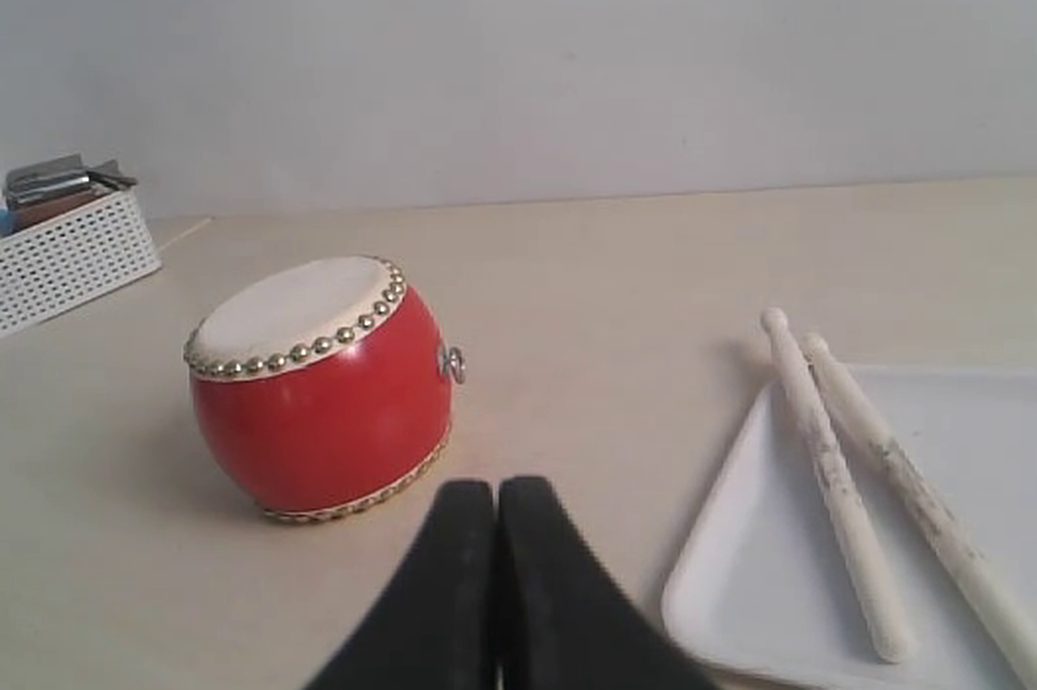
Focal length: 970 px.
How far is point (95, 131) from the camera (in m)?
1.206
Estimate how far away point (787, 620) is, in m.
0.370
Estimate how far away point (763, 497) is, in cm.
43.3
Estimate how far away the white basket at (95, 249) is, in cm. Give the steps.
True size ≈ 9.4 cm
Edges: (26, 229), (60, 312)
Apparent size = √((60 - 26)² + (312 - 229)²) = 90 px
Distance from the camera = focal length · true size / apparent size = 970 · 9.4 / 90 = 101.3 cm
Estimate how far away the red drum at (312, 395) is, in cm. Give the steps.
True size ≈ 13.6 cm
Edges: (217, 459), (432, 316)
Apparent size = √((432 - 217)² + (459 - 316)²) = 258 px
Distance from the camera = focal length · true size / apparent size = 970 · 13.6 / 258 = 51.1 cm
